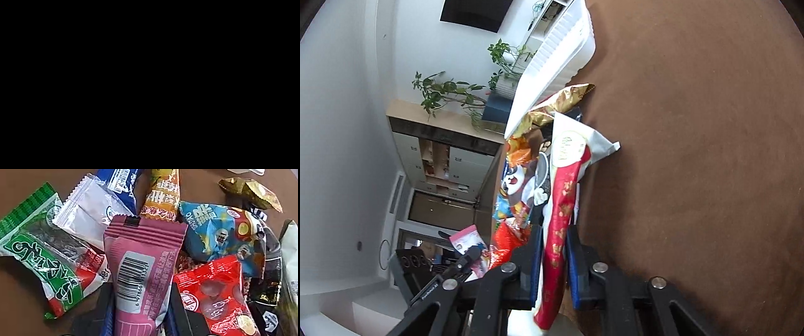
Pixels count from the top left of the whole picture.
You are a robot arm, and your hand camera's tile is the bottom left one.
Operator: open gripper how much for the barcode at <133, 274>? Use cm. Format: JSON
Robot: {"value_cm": 1.1}
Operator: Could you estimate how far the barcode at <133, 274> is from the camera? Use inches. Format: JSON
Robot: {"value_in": 3.9}
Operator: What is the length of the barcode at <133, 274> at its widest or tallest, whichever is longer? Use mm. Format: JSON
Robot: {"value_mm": 23}
